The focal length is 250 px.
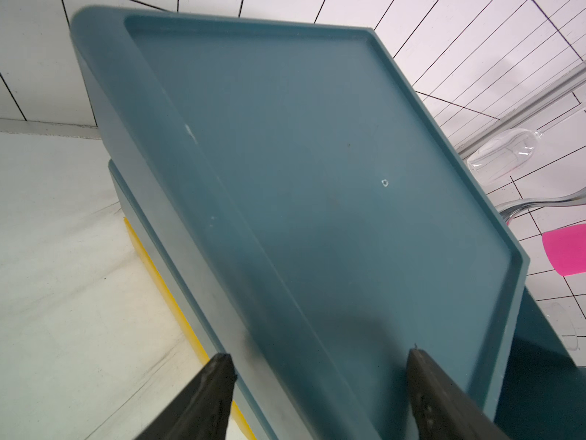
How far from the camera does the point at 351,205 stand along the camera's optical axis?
115mm

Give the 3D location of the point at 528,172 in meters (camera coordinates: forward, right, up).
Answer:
(0.552, 0.567, 0.107)

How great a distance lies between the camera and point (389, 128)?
15.1cm

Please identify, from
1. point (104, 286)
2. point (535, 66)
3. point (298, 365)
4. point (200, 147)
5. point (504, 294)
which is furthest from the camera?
point (535, 66)

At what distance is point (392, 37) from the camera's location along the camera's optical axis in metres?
0.32

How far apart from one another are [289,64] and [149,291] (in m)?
0.24

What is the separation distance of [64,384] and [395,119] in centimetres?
31.4

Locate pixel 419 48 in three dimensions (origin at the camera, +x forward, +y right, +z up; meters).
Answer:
(0.346, 0.184, 0.233)

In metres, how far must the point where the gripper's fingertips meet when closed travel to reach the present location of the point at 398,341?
0.04

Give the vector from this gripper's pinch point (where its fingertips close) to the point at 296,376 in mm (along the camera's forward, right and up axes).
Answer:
(-25, -6, 9)

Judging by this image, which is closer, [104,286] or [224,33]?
[224,33]

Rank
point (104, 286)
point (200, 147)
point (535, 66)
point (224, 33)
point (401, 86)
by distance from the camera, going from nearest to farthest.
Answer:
point (200, 147), point (224, 33), point (401, 86), point (104, 286), point (535, 66)

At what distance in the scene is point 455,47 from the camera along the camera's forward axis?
1.175 feet

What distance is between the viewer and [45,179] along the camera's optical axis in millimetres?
255

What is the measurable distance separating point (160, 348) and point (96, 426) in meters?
0.06

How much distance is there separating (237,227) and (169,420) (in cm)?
4.9

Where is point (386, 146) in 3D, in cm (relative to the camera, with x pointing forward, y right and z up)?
(14.3, 5.6, 4.1)

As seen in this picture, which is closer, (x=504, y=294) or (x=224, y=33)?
(x=224, y=33)

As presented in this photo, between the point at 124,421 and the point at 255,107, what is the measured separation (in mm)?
260

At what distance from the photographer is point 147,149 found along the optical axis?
81mm

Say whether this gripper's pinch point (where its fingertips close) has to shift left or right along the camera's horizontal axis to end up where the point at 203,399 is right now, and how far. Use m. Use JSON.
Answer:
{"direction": "left", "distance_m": 0.033}

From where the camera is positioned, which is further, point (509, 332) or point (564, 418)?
point (564, 418)

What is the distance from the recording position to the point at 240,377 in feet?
0.38

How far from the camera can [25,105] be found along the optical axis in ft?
0.87

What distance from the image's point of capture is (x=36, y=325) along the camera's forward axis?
0.704 ft

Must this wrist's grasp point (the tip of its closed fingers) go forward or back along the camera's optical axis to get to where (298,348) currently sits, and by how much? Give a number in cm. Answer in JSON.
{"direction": "back", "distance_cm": 2.3}

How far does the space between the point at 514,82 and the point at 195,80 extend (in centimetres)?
62.8
